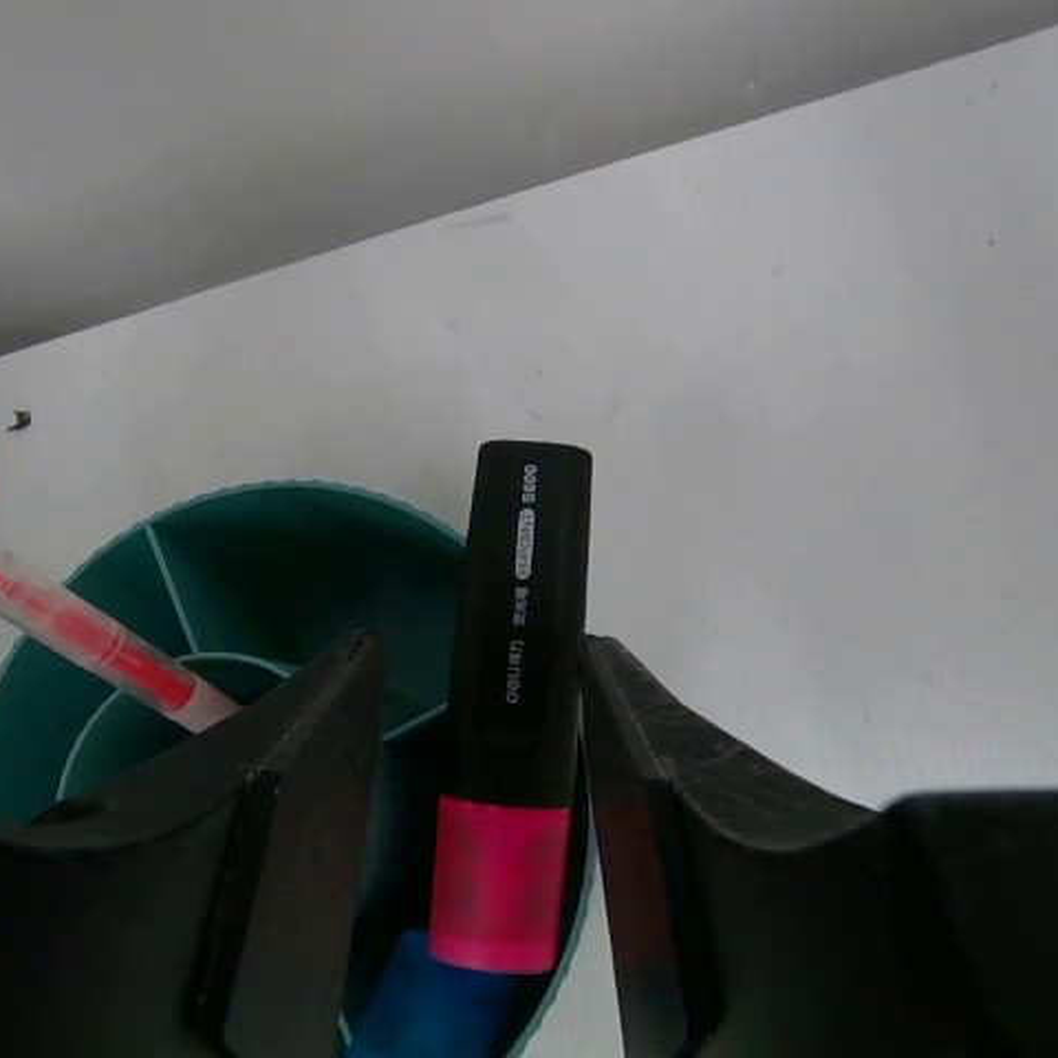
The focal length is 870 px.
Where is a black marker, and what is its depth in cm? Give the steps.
Pixel: (514, 695)
Edge pixels: (491, 970), (537, 443)
Size in the image = √((537 - 491)² + (970 - 443)²) = 529 px
True size ≈ 10.4 cm
Depth = focal length · true size / size in the image = 870 · 10.4 / 529 = 17.1 cm
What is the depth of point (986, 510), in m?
0.268
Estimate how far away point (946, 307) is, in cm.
28.6
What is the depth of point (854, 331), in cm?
28.9
